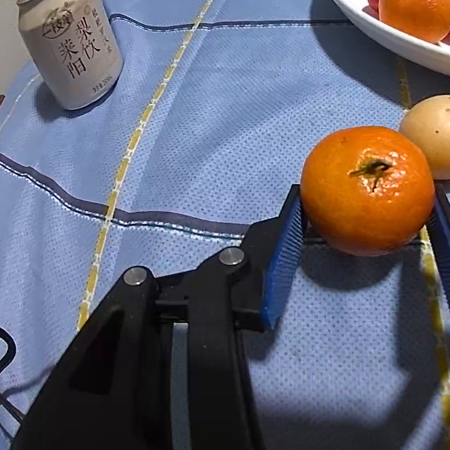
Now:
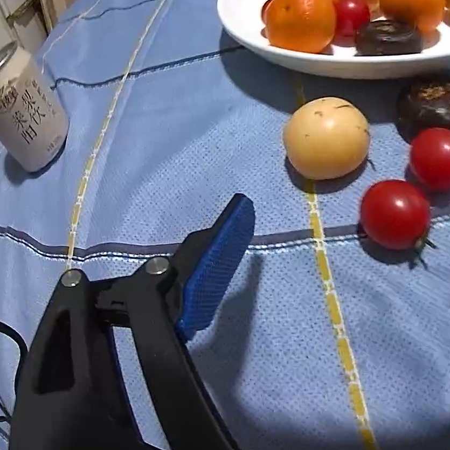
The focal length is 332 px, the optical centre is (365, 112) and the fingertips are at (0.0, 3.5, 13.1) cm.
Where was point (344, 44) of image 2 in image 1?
out of view
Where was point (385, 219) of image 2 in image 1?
out of view
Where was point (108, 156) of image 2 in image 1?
[170, 109]
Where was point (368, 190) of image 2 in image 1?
out of view
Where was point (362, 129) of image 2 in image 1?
out of view
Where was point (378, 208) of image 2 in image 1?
out of view
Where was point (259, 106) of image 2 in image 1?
[360, 89]
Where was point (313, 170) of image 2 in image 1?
[434, 168]
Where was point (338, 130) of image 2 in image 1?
out of view
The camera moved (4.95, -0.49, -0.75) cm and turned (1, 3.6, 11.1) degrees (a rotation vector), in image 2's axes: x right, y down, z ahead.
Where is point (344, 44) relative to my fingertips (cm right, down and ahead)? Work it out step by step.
Same point in image 1: out of view, so can't triangulate
Estimated depth ≈ 22.7 cm
Right of the camera = (x - centre x) × depth / focal length = (344 - 365) × 22.7 / 332 = -1.4 cm
Down from the camera = (y - centre y) × depth / focal length = (44 - 112) × 22.7 / 332 = -4.6 cm
Offset = (right, down, depth) - fingertips = (-1.4, -4.6, 22.7) - (0.0, 3.5, 13.1) = (-1.4, -8.1, 9.6) cm
If I closed now, would that point be between the fingertips? no
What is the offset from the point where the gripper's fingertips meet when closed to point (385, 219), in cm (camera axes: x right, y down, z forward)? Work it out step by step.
Same point in image 1: out of view, so can't triangulate
Estimated depth ≈ 12.6 cm
Right of the camera = (x - centre x) × depth / focal length = (385 - 365) × 12.6 / 332 = 0.8 cm
Down from the camera = (y - centre y) × depth / focal length = (219 - 112) × 12.6 / 332 = 4.1 cm
Offset = (right, down, depth) - fingertips = (0.8, 4.1, 12.6) - (0.0, 3.5, 13.1) = (0.8, 0.6, -0.5) cm
If I closed now, would that point be between the fingertips? yes
